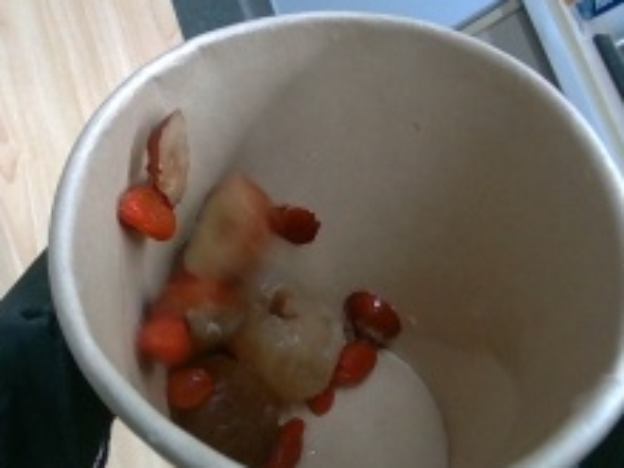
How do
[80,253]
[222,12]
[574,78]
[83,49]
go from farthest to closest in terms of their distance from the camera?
[222,12], [574,78], [83,49], [80,253]

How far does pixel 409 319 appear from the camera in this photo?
141 mm

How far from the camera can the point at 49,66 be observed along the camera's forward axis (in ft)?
1.301

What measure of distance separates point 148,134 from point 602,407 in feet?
0.223

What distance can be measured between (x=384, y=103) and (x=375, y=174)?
0.018 metres

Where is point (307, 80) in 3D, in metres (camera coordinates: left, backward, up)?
(0.001, -0.105, 0.026)

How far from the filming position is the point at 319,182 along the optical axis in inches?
4.99

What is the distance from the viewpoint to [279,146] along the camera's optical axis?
117mm

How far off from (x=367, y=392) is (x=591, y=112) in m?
1.292

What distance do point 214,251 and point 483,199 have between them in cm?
4.7

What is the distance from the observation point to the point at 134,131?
0.087 meters

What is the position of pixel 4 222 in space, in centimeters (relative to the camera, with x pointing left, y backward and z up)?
(17.4, -33.5, 0.6)

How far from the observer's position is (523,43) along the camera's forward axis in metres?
1.354

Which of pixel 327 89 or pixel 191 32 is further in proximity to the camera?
pixel 191 32

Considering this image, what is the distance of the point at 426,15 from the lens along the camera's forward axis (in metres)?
1.459

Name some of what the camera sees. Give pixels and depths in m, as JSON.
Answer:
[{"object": "cup", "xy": [463, 197], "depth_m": 0.110}]

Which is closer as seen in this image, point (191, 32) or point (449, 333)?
point (449, 333)

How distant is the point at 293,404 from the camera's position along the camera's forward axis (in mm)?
112
